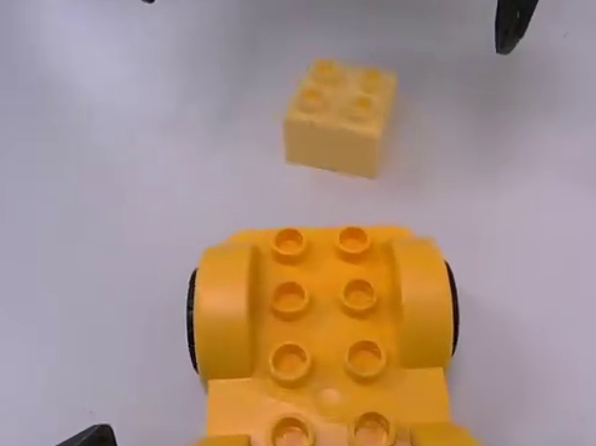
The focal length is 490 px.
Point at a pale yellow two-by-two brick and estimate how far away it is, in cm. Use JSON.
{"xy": [339, 111], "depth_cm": 15.9}
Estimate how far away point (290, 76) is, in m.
0.204
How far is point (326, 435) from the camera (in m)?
0.098
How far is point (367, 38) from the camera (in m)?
0.225
